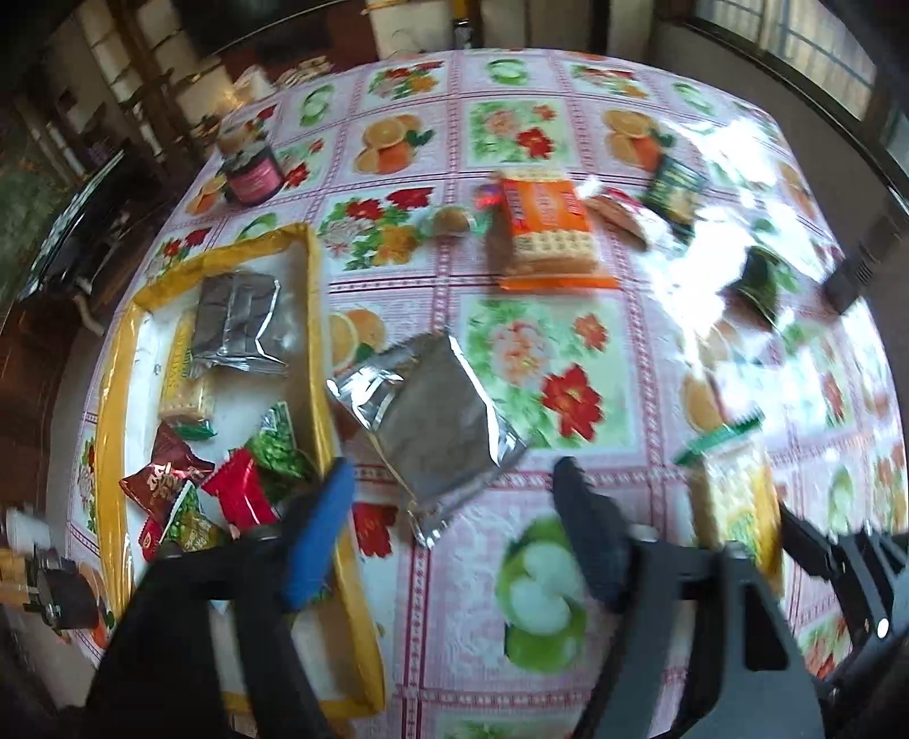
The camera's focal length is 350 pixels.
For a person facing the camera, which one is on their right, the pink jar or the orange cracker pack?
the pink jar

With the camera looking straight north, which compass direction, west or east, leads from the pink jar toward the silver foil packet at (x=432, y=421)?
east

Discarding the one that sits lower in the picture, which of the orange cracker pack or the silver foil packet at (x=432, y=421) is kept?
the orange cracker pack

